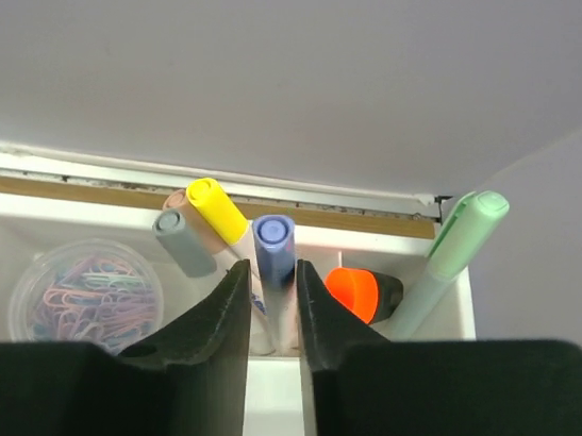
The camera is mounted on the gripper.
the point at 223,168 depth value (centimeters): 48.4
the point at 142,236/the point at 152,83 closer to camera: point at 142,236
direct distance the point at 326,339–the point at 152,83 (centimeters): 32.0
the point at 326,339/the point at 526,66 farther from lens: point at 526,66
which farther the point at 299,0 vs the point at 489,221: point at 299,0
